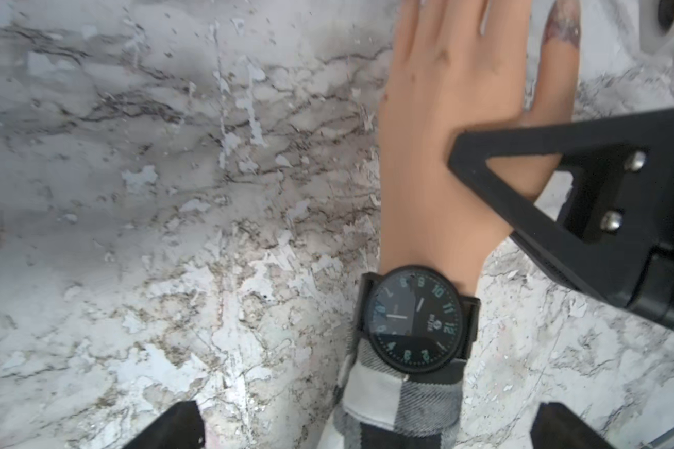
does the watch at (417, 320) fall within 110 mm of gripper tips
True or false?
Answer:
True.
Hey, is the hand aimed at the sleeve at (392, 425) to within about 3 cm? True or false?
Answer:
False.
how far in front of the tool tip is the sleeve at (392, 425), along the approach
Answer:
Approximately 31 mm.
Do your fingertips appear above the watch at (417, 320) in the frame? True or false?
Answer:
False.
